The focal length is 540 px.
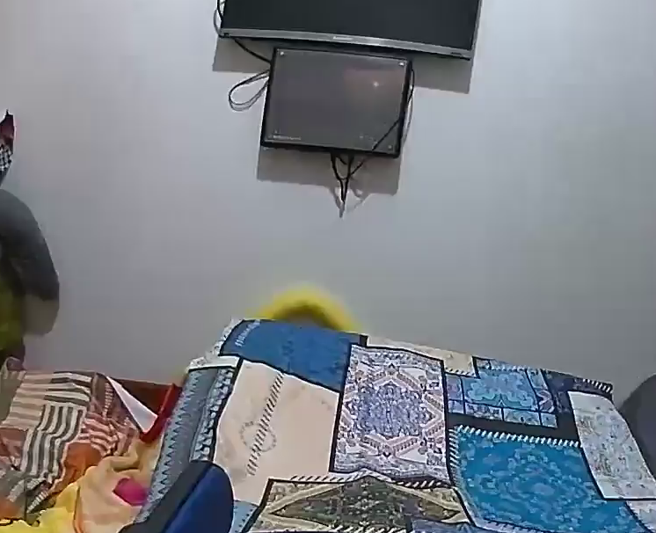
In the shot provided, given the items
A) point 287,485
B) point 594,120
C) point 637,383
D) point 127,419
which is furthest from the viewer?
point 637,383

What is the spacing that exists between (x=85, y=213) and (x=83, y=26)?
616 mm

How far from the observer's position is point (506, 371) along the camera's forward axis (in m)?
0.96

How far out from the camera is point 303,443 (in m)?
0.74

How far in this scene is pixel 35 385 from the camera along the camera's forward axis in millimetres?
1059

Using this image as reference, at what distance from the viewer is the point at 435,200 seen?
1.57 metres

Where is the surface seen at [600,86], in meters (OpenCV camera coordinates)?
(0.814, -0.584, 1.466)

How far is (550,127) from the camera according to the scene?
1.50 metres

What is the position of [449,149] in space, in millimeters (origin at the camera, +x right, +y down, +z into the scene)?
(348, -347, 1540)

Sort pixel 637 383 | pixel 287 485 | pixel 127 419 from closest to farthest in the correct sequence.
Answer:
1. pixel 287 485
2. pixel 127 419
3. pixel 637 383

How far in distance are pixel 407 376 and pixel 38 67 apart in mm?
1600

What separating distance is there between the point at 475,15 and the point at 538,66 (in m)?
0.26

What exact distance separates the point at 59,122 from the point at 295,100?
0.82 metres

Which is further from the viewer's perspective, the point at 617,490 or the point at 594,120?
the point at 594,120

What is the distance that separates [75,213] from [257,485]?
134.4 centimetres

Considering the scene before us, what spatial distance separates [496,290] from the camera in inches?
63.26

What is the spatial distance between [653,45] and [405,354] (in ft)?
4.40

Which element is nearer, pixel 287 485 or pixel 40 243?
pixel 287 485

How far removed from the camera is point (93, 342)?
1.73 metres

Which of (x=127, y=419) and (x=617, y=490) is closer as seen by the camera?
(x=617, y=490)

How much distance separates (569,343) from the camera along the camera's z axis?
5.312ft

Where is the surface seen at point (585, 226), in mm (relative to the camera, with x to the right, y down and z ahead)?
(793, -136, 1547)

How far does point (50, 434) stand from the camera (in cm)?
93.7
